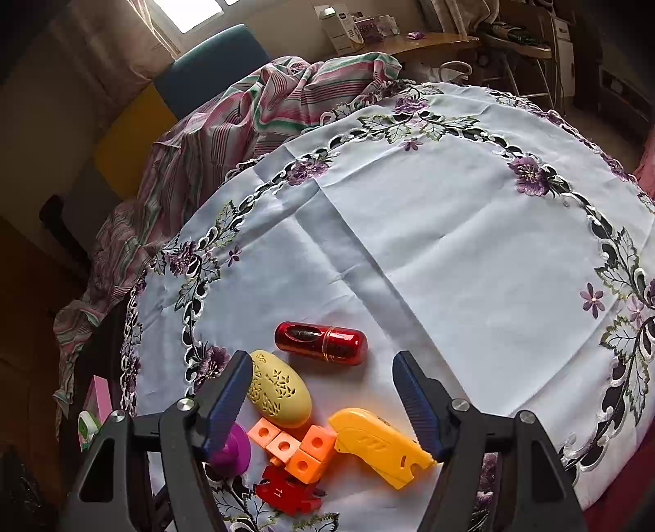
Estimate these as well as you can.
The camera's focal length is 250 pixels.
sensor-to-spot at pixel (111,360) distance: 351 millimeters
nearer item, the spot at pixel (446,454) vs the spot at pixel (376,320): The spot at pixel (446,454)
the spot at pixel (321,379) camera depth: 184 millimeters
